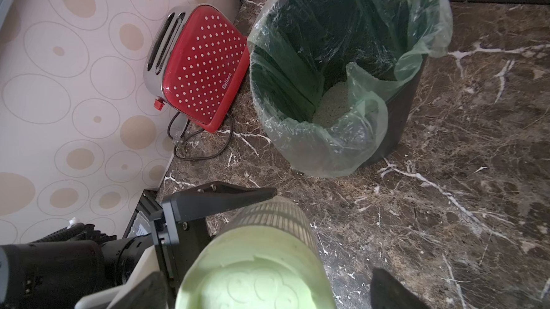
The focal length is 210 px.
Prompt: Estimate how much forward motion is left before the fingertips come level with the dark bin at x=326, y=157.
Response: The forward offset of the dark bin at x=326, y=157 from the gripper's fingertips along the gripper's pointing direction is 13.0 centimetres.

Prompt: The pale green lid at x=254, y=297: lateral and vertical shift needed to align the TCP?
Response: Centering the claw on the pale green lid at x=254, y=297 means moving it 0.6 centimetres to the left and 0.3 centimetres down.

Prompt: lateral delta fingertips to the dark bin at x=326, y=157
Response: In the left-right direction, the dark bin at x=326, y=157 is displaced from the claw by 5.8 centimetres to the right.

